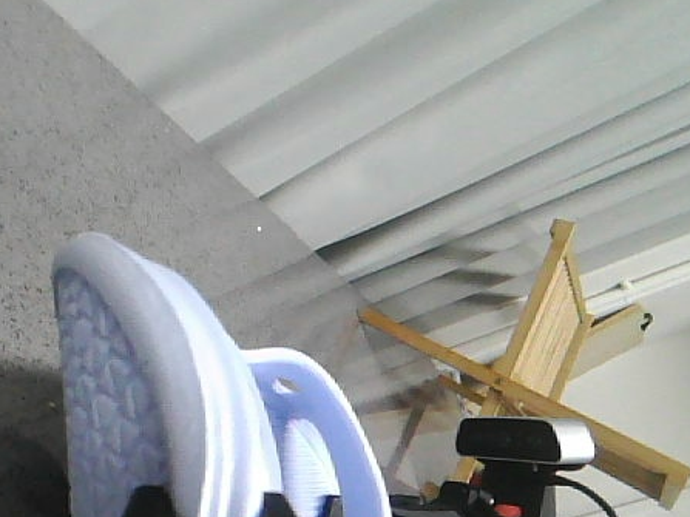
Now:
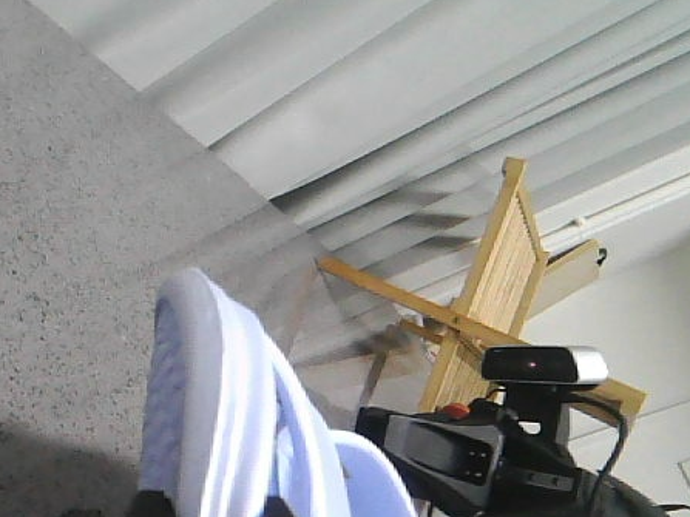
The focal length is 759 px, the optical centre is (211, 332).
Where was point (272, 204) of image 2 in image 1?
[317, 255]
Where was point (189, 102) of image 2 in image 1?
[243, 154]
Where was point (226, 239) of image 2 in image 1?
[273, 289]
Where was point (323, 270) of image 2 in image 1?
[363, 322]
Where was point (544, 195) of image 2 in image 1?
[592, 256]
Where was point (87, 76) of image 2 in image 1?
[150, 128]
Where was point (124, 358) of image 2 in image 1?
hidden
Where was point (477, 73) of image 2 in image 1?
[528, 137]
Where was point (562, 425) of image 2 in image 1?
moved
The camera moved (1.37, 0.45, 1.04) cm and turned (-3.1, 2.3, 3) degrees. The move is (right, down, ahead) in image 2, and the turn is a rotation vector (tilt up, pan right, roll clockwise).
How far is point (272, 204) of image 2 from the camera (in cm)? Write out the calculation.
Same point in image 1: (317, 255)
Lens distortion: small
Without the rotation = (317, 255) rotated by (3.1, -2.3, -3) degrees = (281, 209)
Shift in x = 281 - 272 = 9 px, too small to triangulate
Depth ~ 95.6 cm
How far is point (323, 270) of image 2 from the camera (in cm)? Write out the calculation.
Same point in image 1: (363, 322)
Lens distortion: small
Without the rotation = (363, 322) rotated by (3.1, -2.3, -3) degrees = (330, 274)
Shift in x = 330 - 323 = 7 px, too small to triangulate
Depth ~ 106.7 cm
